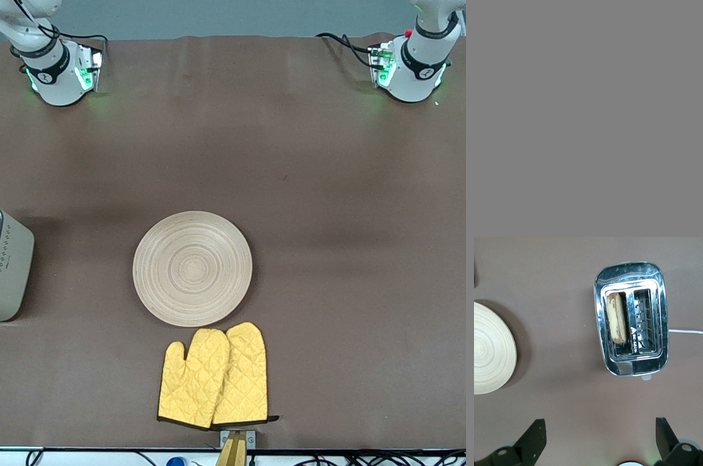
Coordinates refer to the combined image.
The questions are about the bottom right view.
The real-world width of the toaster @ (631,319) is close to 15.6 cm.
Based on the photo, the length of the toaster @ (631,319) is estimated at 24.6 cm.
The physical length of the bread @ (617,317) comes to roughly 10.9 cm.
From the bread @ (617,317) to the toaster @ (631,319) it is 3.1 cm.
